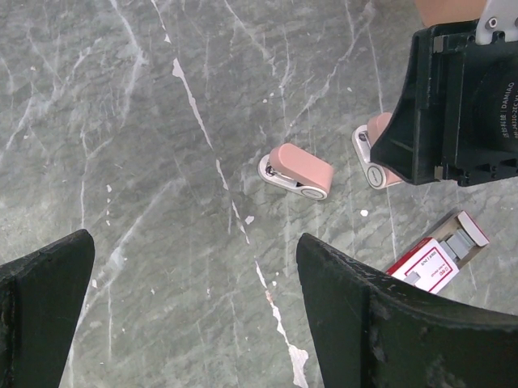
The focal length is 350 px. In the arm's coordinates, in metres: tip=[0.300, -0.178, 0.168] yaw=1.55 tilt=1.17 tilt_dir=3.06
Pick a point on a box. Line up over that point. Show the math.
Box: at (429, 266)
Where the gripper would land: (177, 266)
Gap right in the image ≈ 0.226 m
Gap up in the image ≈ 0.003 m
Image right, in the arm's axes = (cos(yaw), sin(yaw)) = (cos(1.55), sin(1.55)) = (0.021, 1.000)
Image up, in the arm's axes = (-sin(yaw), cos(yaw)) = (-1.000, 0.021)
Move = gap right · image right + gap up · image up = 0.226 · (0.021, 1.000) + 0.003 · (-1.000, 0.021) = (0.002, 0.226) m
New position = tip + move = (0.300, -0.178) + (0.002, 0.226) = (0.302, 0.048) m
Length of the move = √(0.002² + 0.226²) = 0.226 m
Lined up already (within 0.02 m)? 0.226 ≥ 0.02, so no
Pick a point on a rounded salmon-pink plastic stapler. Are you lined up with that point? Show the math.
Rounded salmon-pink plastic stapler: at (293, 170)
Where the gripper would land: (177, 266)
Gap right in the image ≈ 0.091 m
Gap up in the image ≈ 0.077 m
Image right, in the arm's axes = (cos(yaw), sin(yaw)) = (cos(1.55), sin(1.55)) = (0.021, 1.000)
Image up, in the arm's axes = (-sin(yaw), cos(yaw)) = (-1.000, 0.021)
Move = gap right · image right + gap up · image up = 0.091 · (0.021, 1.000) + 0.077 · (-1.000, 0.021) = (-0.075, 0.093) m
New position = tip + move = (0.300, -0.178) + (-0.075, 0.093) = (0.225, -0.085) m
Length of the move = √((-0.075)² + 0.093²) = 0.119 m
Lined up (within 0.02 m)? 0.119 ≥ 0.02, so no
